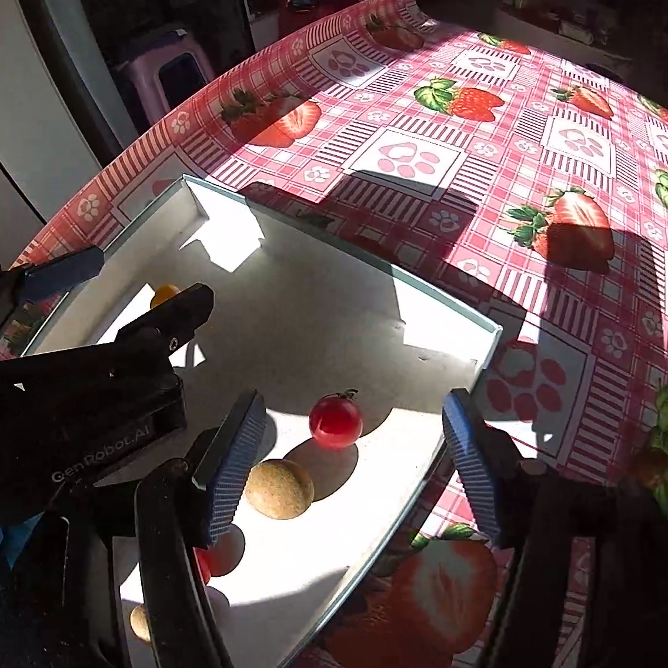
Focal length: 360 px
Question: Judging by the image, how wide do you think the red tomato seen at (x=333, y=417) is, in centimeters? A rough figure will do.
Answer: Probably around 2 cm.

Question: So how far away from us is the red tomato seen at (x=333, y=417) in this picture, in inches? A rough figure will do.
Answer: Somewhere near 6 in.

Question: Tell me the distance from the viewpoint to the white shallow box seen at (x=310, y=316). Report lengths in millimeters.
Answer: Looks like 185 mm.

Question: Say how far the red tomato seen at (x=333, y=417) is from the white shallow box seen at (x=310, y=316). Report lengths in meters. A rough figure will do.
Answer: Straight line: 0.06 m.

